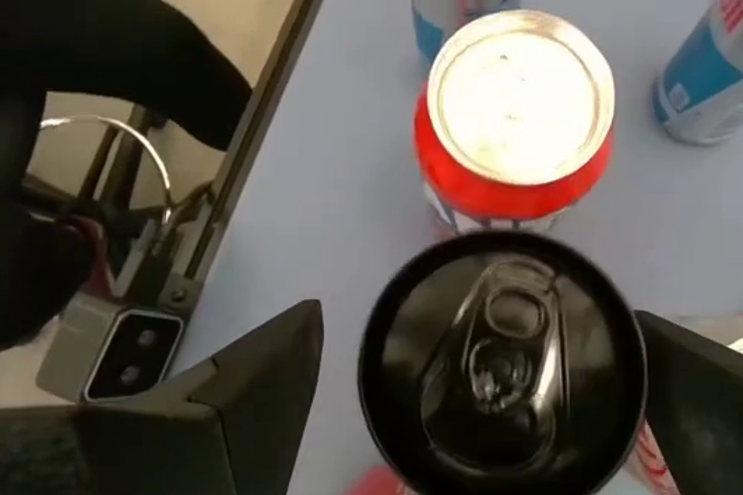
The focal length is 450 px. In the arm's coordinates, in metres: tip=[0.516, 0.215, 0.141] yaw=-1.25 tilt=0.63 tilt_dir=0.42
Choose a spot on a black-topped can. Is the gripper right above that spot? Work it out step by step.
Black-topped can: at (503, 367)
Where the gripper would land: (483, 330)
Offset right in the image ≈ 0.003 m
Offset up in the image ≈ -0.009 m
Image right, in the arm's axes = (cos(yaw), sin(yaw)) = (cos(-1.25), sin(-1.25)) = (0.315, -0.949)
Image up, in the arm's axes = (-sin(yaw), cos(yaw)) = (0.949, 0.315)
Move = offset right · image right + offset up · image up = 0.003 · (0.315, -0.949) + (-0.009) · (0.949, 0.315) = (-0.008, -0.006) m
Target = tip + move = (0.516, 0.215) + (-0.008, -0.006) = (0.508, 0.209) m
Distance to move = √((-0.008)² + (-0.006)²) = 0.010 m
Lined up (within 0.02 m)? 0.010 < 0.02, so yes
